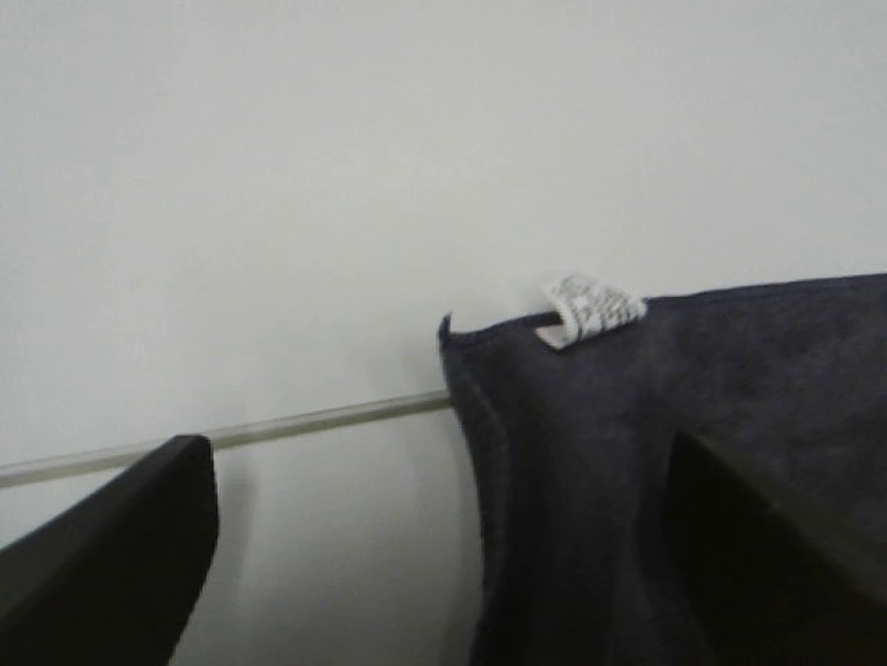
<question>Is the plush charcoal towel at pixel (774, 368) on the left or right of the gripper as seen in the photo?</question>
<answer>right</answer>
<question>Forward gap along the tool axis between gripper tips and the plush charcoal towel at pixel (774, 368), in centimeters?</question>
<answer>7.0 centimeters</answer>
